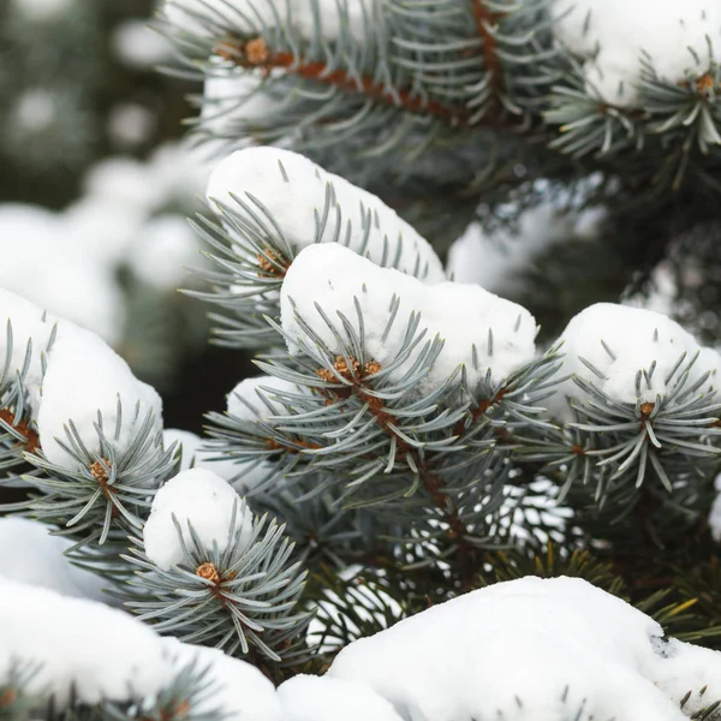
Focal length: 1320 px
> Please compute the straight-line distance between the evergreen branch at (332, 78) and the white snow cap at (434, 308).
Approximately 5.1 in.
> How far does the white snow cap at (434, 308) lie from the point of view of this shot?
Approximately 15.0 in.
